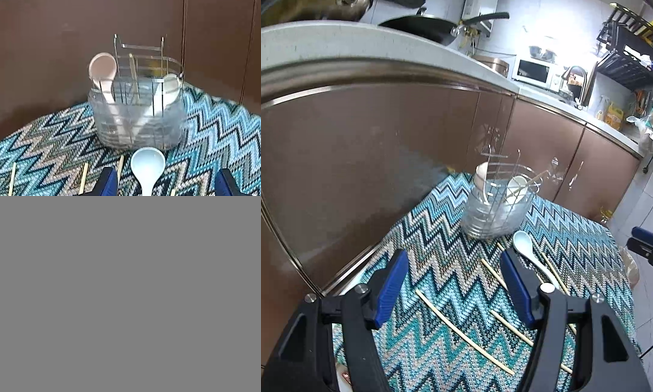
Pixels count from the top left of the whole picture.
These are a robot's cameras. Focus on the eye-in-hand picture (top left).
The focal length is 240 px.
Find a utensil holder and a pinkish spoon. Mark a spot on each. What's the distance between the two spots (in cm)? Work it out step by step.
Utensil holder: at (138, 115), depth ≈ 34.0 cm
Pinkish spoon: at (103, 71), depth ≈ 35.3 cm
Offset in the image plane ≈ 8.8 cm
Depth offset = 35.3 - 34.0 = 1.3 cm
Total distance = sqrt(offset in the image plane^2 + depth offset^2) = sqrt(8.8^2 + 1.3^2) = 8.9 cm
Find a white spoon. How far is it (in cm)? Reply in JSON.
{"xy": [171, 88], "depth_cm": 36.2}
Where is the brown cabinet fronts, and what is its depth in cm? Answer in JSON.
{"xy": [52, 49], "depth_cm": 41.9}
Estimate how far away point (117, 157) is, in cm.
37.0
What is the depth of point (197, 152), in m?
0.384
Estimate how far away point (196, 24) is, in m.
0.592
